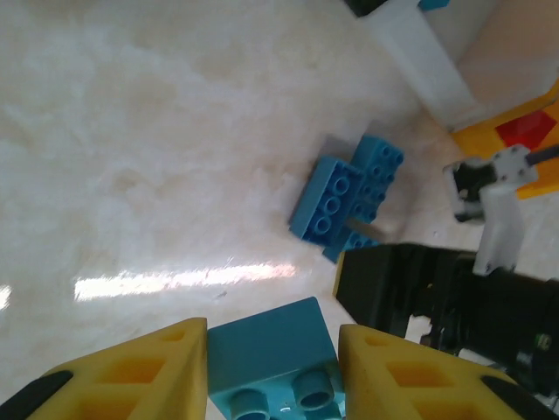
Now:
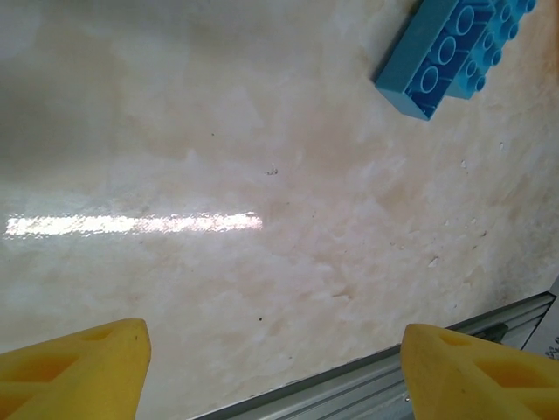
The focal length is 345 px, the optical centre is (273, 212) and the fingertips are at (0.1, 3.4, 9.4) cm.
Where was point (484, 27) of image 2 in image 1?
[360, 184]
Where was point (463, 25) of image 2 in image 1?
[342, 188]
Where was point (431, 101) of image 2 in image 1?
[329, 237]
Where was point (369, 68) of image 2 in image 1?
[283, 218]
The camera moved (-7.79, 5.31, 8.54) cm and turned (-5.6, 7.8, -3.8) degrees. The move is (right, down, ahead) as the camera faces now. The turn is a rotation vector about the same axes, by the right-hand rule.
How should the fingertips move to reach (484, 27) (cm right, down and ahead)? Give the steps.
Same point in image 1: (360, 184)
Lens distortion: small
Without the rotation = (360, 184) rotated by (5.6, -7.8, 3.8) degrees = (315, 155)
Disparity in x = 315 - 484 = -169 px
Pixels from centre = 315 - 273 = 42 px
Depth = (focal length × move right - pixels from centre × move ahead) / disparity = (345 × (-7.79) - 42 × 8.54) / (-169) = (-2687.55 - 358.68) / (-169) = -3046.23 / (-169) = 18.0 cm
Right of the camera ≈ 11.2 cm
Down from the camera ≈ -9.8 cm
From the fingertips = (right, down, depth) - fingertips = (11.2, -9.8, 18.0) - (0.1, 3.4, 9.4) = (11.1, -13.2, 8.6) cm
Would the fingertips close on that exact spot? no
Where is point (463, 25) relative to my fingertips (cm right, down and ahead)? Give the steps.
Same point in image 1: (342, 188)
Lens distortion: small
Without the rotation = (342, 188) rotated by (5.6, -7.8, 3.8) degrees = (297, 158)
Disparity in x = 297 - 463 = -166 px
Pixels from centre = 297 - 273 = 24 px
Depth = (focal length × move right - pixels from centre × move ahead) / disparity = (345 × (-7.79) - 24 × 8.54) / (-166) = (-2687.55 - 204.96) / (-166) = -2892.51 / (-166) = 17.4 cm
Right of the camera ≈ 9.7 cm
Down from the camera ≈ -9.5 cm
From the fingertips = (right, down, depth) - fingertips = (9.7, -9.5, 17.4) - (0.1, 3.4, 9.4) = (9.6, -12.9, 8.0) cm
Would the fingertips close on that exact spot? no
